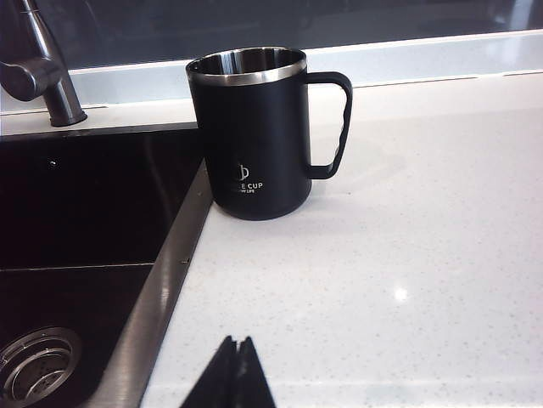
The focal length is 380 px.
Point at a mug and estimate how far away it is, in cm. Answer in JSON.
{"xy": [249, 91], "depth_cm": 24.0}
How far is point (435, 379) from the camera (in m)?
0.178
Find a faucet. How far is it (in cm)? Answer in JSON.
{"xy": [38, 76], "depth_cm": 46.8}
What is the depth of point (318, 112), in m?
0.494
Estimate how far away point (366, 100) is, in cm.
51.8
